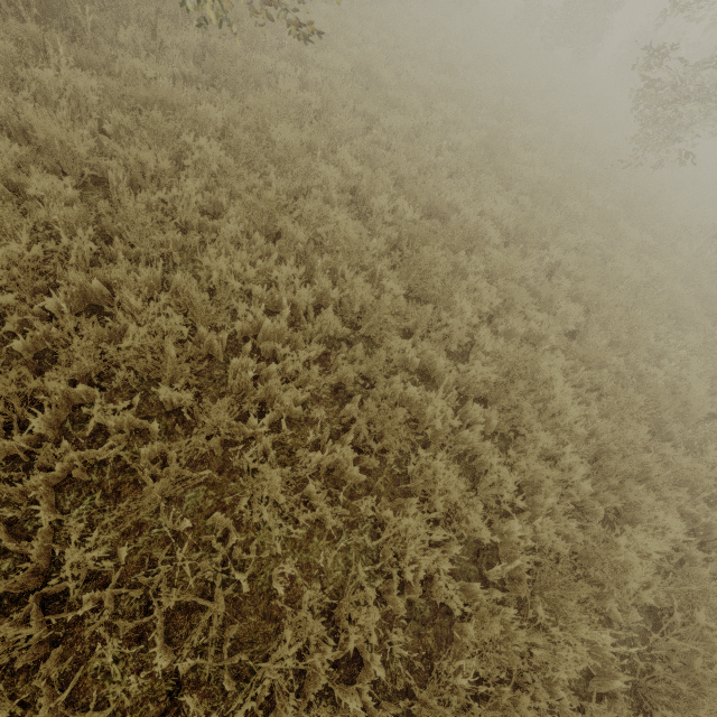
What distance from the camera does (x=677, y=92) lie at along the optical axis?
10.1 meters

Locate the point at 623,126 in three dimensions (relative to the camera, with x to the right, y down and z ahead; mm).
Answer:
(13038, -11439, 17641)

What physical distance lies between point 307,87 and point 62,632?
382 inches

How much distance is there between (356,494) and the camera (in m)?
3.52

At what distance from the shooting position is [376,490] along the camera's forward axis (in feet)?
11.9

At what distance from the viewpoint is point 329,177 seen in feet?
18.8

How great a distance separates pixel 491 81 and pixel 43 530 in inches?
705

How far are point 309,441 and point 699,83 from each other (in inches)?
615

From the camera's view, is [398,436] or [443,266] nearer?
[398,436]

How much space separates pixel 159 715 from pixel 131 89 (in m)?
7.50

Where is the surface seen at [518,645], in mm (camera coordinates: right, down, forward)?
(1380, 2485, 3100)

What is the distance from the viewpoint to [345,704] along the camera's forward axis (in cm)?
261

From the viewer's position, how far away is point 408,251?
502 cm

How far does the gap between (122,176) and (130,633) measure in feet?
15.6

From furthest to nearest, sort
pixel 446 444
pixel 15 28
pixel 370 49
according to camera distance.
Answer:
pixel 370 49 > pixel 15 28 > pixel 446 444

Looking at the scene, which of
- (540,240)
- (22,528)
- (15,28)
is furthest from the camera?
(540,240)

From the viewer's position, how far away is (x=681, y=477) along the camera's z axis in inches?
190

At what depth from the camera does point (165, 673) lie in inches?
94.3

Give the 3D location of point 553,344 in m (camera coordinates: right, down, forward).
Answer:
(3.10, -0.22, 5.68)

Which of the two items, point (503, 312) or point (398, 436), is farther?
point (503, 312)

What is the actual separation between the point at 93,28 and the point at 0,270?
5.40 meters

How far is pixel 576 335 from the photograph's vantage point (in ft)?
21.5

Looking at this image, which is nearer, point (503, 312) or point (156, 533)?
point (156, 533)
